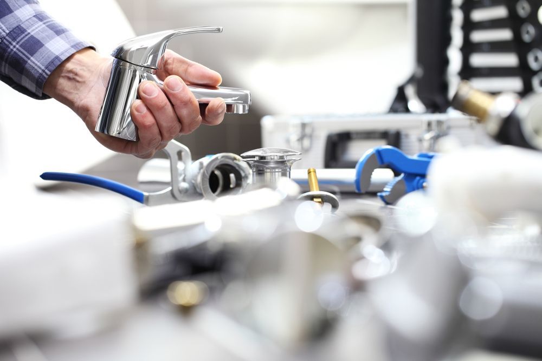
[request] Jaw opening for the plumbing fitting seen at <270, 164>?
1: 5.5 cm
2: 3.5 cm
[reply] 1
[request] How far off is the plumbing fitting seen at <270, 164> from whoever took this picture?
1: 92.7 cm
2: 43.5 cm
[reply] 1
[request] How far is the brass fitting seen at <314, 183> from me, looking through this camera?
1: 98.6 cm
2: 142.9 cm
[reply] 1
